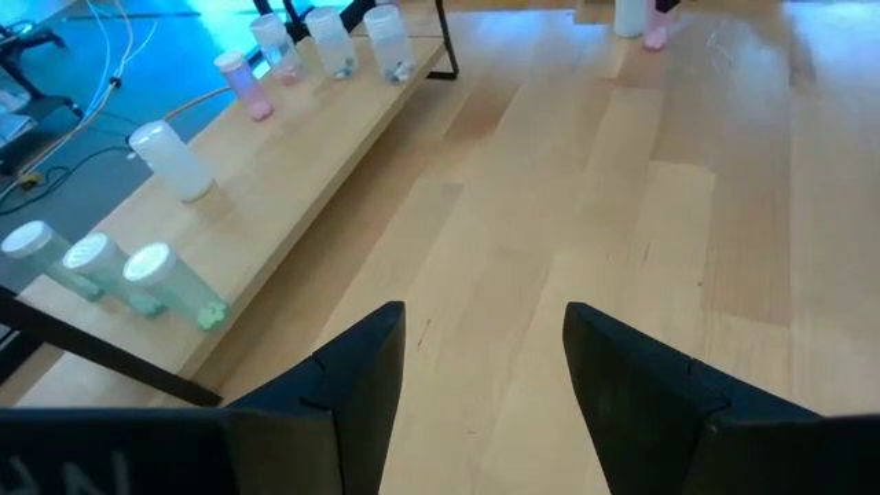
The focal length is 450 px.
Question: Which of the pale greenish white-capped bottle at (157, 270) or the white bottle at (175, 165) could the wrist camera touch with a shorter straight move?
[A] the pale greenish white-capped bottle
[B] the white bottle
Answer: [A]

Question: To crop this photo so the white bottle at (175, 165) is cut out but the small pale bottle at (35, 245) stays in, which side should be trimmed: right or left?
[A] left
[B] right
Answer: [B]

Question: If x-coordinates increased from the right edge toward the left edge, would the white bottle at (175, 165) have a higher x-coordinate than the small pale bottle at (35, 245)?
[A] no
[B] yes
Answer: [A]

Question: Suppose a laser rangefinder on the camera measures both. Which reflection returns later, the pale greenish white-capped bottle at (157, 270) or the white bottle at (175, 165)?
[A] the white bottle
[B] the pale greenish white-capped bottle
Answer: [A]

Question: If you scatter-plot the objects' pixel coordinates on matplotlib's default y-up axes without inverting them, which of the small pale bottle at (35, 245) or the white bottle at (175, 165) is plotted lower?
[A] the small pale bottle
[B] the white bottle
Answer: [B]

